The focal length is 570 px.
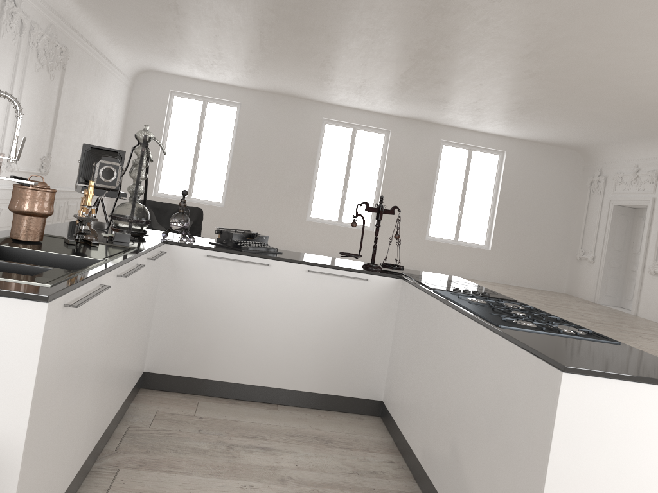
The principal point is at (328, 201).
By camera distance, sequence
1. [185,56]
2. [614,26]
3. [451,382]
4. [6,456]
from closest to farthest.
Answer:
[6,456], [451,382], [614,26], [185,56]

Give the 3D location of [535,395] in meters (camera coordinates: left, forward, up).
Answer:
(-0.65, 1.79, -0.61)

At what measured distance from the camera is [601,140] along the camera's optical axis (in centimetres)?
1332

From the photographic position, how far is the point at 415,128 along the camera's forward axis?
1459 cm

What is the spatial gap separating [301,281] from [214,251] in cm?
55

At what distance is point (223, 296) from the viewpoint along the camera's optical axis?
3.40 meters

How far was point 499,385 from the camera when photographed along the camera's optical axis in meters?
2.04

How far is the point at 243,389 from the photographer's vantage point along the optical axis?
3424 millimetres

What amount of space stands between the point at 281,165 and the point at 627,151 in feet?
27.0

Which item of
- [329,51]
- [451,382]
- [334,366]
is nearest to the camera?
[451,382]

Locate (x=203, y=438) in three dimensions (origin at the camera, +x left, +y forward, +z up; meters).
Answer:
(0.62, 2.82, -1.18)

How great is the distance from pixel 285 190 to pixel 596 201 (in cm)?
787

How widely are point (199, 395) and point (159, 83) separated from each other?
11651 millimetres

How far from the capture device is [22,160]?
8.22m

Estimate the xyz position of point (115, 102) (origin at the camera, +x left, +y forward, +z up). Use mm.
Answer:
(4707, 12515, 2177)

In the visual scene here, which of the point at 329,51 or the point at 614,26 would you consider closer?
the point at 614,26

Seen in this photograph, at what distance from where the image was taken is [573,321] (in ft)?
31.7

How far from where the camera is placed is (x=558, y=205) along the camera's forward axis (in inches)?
594

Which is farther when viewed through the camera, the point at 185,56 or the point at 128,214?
the point at 185,56

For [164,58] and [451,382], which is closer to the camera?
[451,382]

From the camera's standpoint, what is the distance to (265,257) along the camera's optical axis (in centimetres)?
343

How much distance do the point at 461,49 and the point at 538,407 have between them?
7214mm

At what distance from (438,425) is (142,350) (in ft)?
5.48
